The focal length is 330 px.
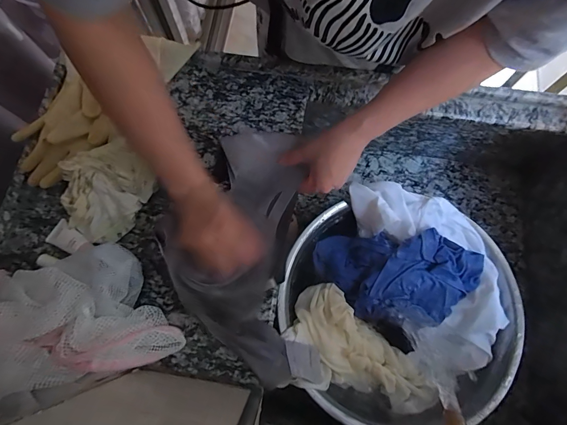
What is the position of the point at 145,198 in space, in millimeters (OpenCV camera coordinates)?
(-194, -20, 469)

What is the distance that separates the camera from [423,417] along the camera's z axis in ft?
1.574

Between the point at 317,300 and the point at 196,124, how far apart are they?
0.341 m

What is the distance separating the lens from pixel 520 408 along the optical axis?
0.578m

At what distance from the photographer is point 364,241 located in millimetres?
556

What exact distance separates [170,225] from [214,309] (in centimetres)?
11.8

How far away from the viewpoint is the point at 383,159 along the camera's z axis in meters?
0.681

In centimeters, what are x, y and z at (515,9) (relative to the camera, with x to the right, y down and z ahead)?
(19.1, -16.7, 27.5)

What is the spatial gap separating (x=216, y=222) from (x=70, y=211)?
0.687ft

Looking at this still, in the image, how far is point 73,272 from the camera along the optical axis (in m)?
0.403

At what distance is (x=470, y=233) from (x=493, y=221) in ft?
0.541

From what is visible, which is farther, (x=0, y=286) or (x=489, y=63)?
(x=0, y=286)

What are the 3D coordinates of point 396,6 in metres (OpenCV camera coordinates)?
(0.097, -0.176, 0.285)

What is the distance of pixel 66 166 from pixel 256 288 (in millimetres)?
294

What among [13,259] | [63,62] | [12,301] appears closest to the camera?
[12,301]

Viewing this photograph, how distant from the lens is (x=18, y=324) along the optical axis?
1.239 feet

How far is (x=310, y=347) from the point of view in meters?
0.507

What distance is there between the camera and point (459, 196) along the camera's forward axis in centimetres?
65.9

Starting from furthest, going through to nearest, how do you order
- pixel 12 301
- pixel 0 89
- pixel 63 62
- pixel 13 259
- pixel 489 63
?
pixel 0 89
pixel 63 62
pixel 13 259
pixel 12 301
pixel 489 63

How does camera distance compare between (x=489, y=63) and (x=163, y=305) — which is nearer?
(x=489, y=63)

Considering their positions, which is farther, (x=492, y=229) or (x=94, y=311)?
(x=492, y=229)

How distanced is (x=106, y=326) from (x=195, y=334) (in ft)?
0.349

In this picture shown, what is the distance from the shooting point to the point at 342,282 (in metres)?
0.543
